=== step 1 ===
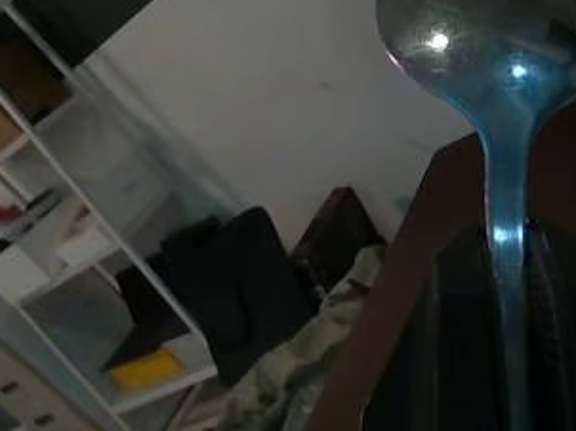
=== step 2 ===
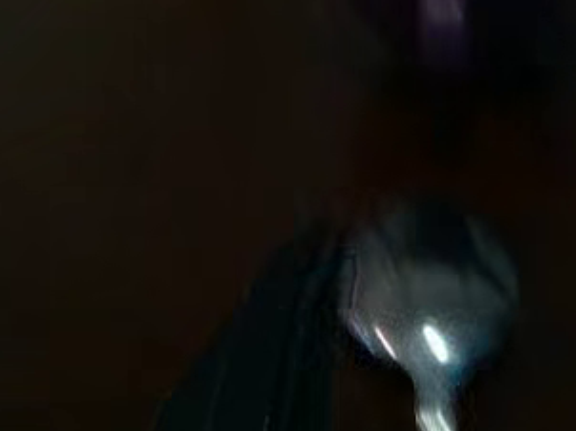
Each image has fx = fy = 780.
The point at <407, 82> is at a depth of 24 cm.
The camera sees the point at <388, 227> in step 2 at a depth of 18 cm.
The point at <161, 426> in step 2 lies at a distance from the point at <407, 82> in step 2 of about 19 cm.
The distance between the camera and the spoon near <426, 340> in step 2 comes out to 16 cm.
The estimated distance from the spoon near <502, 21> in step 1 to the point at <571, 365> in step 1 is 5 cm.
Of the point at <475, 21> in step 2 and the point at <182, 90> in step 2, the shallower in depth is the point at <475, 21> in step 2.
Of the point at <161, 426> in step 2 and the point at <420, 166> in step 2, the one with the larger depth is the point at <420, 166> in step 2.
